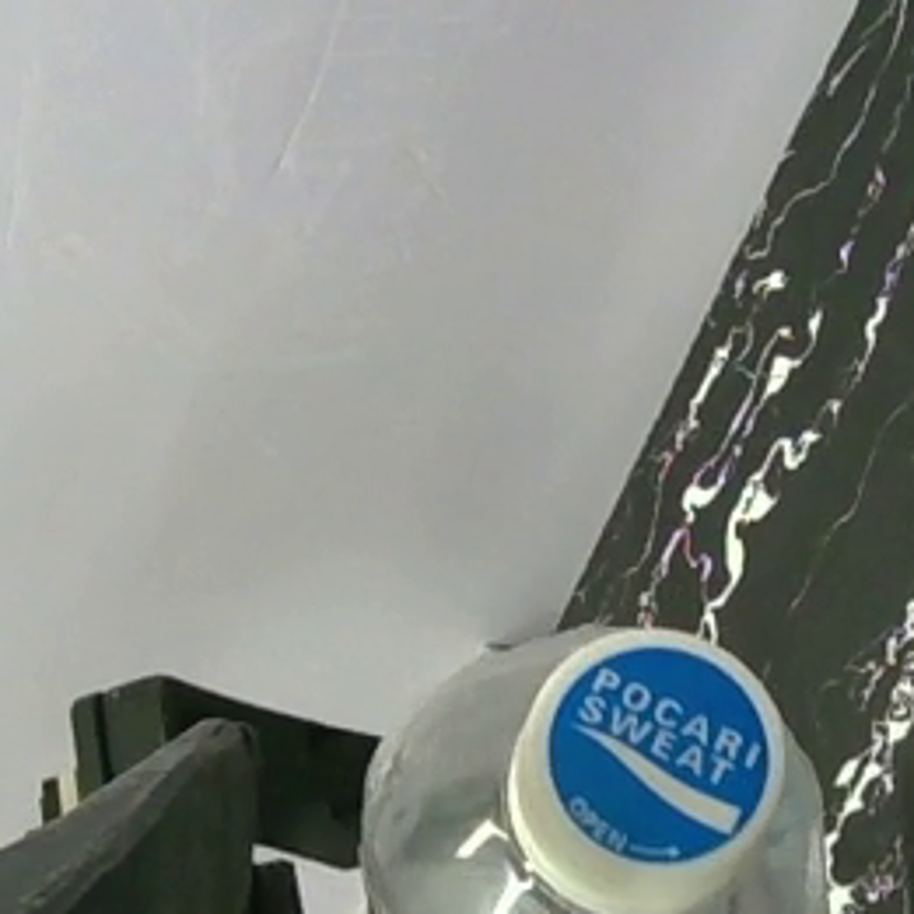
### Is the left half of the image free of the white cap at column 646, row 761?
Yes

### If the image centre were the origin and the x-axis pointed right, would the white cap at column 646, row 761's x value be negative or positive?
Positive

